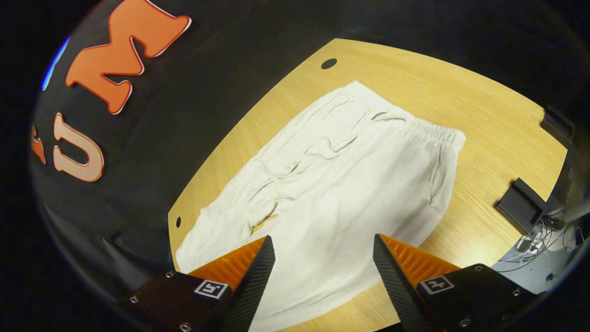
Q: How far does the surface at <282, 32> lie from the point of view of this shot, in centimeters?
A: 45.8 centimetres.
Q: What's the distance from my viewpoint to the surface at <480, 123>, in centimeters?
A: 19.1 centimetres.
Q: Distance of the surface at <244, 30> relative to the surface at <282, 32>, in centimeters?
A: 12.3 centimetres.
